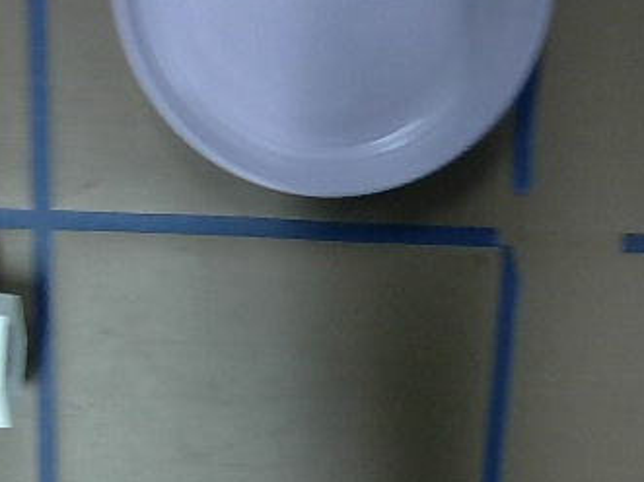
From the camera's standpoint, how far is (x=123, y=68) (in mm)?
440

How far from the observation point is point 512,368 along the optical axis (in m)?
0.48

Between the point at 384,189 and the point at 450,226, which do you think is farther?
the point at 450,226

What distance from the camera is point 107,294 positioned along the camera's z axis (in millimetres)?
457

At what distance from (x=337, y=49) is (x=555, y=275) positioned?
0.16 m

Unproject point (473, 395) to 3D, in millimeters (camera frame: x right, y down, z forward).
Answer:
(80, 82, 481)

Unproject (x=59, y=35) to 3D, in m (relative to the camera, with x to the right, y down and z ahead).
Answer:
(-0.127, -0.099, 0.436)

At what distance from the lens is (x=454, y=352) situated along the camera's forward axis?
0.48 m

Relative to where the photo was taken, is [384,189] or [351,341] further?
[351,341]

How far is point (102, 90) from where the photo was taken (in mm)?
441

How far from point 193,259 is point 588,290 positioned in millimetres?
205

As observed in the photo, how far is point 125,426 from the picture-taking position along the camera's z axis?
18.43 inches

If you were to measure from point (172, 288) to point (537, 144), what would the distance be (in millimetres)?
198

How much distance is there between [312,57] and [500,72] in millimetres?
89

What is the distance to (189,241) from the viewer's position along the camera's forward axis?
0.46 m

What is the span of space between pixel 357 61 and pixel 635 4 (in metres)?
0.14

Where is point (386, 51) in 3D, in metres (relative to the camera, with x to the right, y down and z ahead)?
(0.030, -0.091, 0.443)

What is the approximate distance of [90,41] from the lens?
0.44m

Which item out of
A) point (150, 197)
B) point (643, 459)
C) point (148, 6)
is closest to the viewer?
point (148, 6)

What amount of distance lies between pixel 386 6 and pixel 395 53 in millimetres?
22

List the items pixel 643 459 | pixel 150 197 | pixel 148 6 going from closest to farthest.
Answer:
pixel 148 6
pixel 150 197
pixel 643 459

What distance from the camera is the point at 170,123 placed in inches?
16.53
